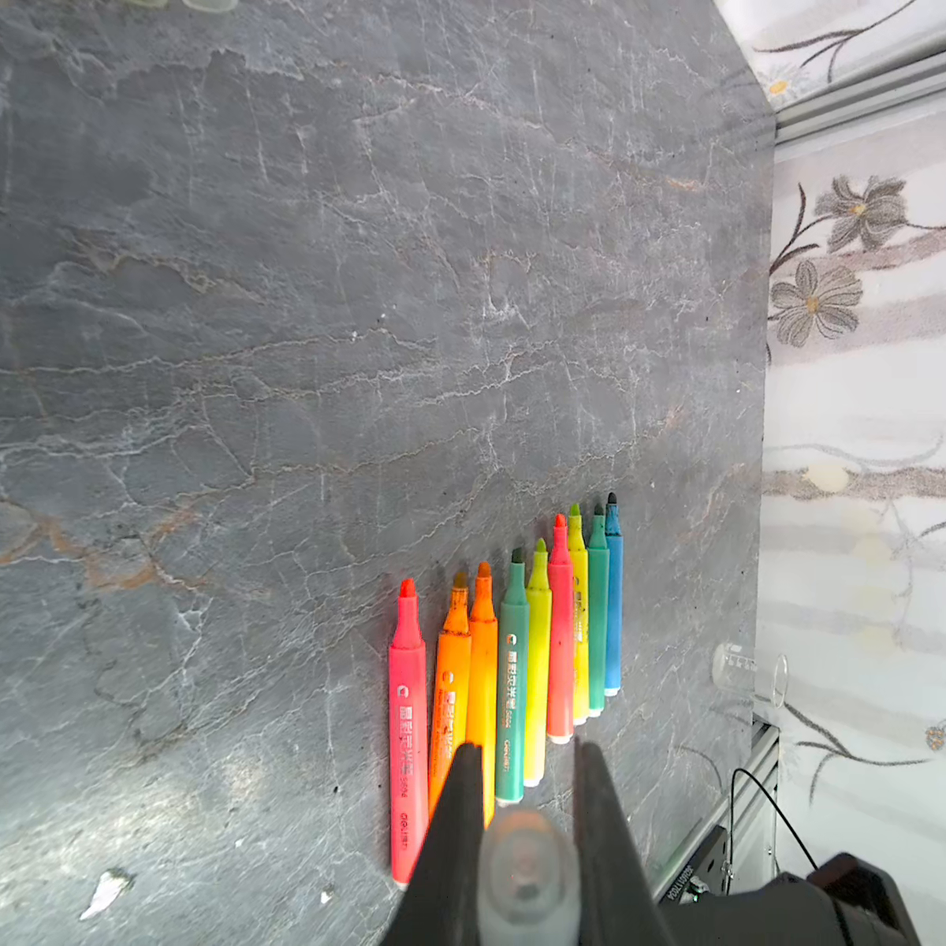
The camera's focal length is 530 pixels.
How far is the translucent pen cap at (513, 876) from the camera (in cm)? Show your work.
Real span ≈ 1.2 cm
Endpoints: (478, 876), (580, 876)
Span in pixels = 580 - 478 = 102 px
Depth = focal length * real span / span in pixels = 530 * 1.2 / 102 = 6.2 cm
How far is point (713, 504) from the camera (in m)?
0.501
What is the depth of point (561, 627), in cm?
29.5
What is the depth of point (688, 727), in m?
0.475
